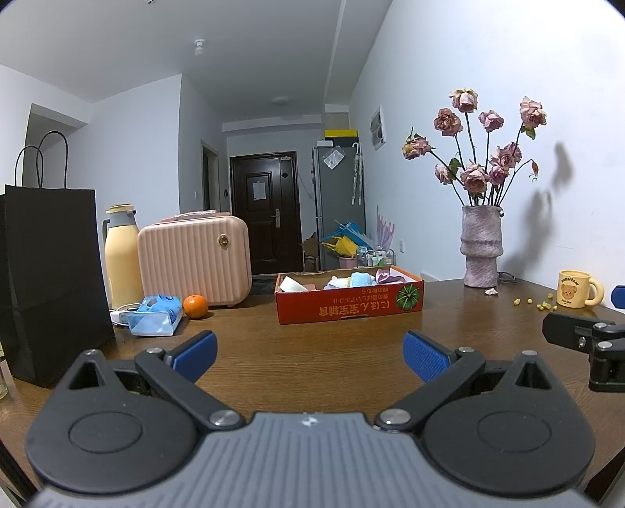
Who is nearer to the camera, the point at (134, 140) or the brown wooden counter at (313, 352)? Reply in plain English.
The brown wooden counter at (313, 352) is closer to the camera.
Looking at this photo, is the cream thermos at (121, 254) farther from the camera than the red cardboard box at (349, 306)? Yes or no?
yes
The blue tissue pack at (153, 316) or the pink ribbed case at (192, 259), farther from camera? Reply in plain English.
The pink ribbed case is the farther one.
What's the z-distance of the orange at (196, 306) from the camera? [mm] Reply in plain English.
It's about 657 mm away.
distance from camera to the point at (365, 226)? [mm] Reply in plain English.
About 3357 mm.
